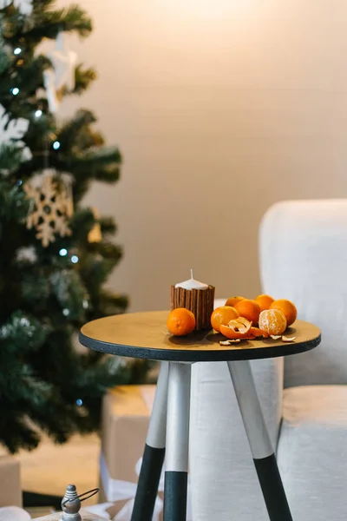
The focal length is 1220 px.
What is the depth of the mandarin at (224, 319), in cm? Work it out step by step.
Edge pixels: (212, 327), (235, 308)
Physical size ≈ 6.0 cm
Size in pixels = sqrt((235 - 212)^2 + (327 - 308)^2) = 30 px
Distance = focal length * physical size / size in pixels = 1220 * 6.0 / 30 = 244.0 cm
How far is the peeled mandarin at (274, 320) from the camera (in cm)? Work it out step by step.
Edge pixels: (258, 322), (286, 322)
Physical size ≈ 5.7 cm
Size in pixels = 286 - 258 = 28 px
Distance = focal length * physical size / size in pixels = 1220 * 5.7 / 28 = 248.4 cm
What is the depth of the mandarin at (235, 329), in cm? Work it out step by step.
Edge pixels: (219, 328), (251, 328)
Physical size ≈ 6.2 cm
Size in pixels = 251 - 219 = 32 px
Distance = focal length * physical size / size in pixels = 1220 * 6.2 / 32 = 236.4 cm
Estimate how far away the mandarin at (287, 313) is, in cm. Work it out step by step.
Edge pixels: (274, 299), (294, 321)
Physical size ≈ 6.2 cm
Size in pixels = sqrt((294 - 274)^2 + (321 - 299)^2) = 30 px
Distance = focal length * physical size / size in pixels = 1220 * 6.2 / 30 = 252.1 cm
